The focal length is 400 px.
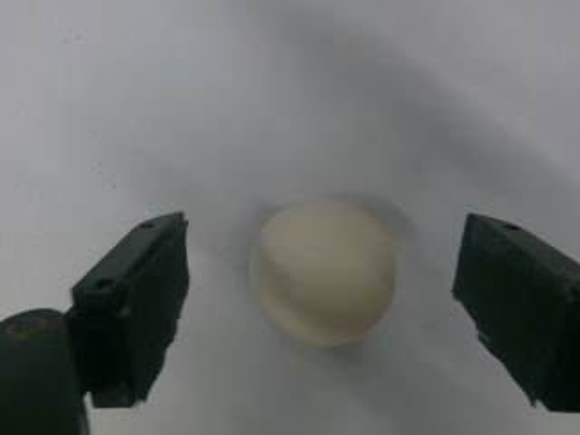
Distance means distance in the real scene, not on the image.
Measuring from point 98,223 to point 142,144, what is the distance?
0.030m

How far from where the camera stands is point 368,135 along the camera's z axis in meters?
0.130

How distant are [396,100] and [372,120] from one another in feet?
0.033

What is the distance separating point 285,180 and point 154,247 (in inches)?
2.37

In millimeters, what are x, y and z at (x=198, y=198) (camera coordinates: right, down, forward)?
(-30, -6, 129)

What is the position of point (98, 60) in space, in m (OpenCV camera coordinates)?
(-0.062, -0.051, 0.125)

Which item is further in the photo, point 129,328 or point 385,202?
point 385,202

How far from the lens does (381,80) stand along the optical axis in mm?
129

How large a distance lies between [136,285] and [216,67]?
0.279ft

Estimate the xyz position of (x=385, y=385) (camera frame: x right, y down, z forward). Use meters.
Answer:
(0.033, 0.058, 0.135)

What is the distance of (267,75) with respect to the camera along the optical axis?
128 mm

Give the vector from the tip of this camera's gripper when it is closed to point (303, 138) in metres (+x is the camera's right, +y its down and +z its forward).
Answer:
(-0.002, -0.032, 0.017)

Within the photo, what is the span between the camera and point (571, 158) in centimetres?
13.3

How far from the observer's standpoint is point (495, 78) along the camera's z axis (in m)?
0.131

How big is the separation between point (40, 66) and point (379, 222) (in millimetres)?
121

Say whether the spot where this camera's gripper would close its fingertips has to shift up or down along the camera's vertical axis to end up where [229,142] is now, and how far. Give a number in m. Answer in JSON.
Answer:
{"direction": "up", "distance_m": 0.031}

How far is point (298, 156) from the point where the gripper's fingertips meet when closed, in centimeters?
3.2

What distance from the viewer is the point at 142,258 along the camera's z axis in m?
0.073

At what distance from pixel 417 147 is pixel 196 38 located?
0.263 feet

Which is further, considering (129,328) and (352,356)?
(352,356)

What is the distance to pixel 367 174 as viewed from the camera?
131mm

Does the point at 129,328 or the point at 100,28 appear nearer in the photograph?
the point at 129,328

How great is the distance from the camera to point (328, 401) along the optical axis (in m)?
0.135

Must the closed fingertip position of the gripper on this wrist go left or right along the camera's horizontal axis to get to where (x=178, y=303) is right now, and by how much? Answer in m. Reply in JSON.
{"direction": "left", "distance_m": 0.032}

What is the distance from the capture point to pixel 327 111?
129mm
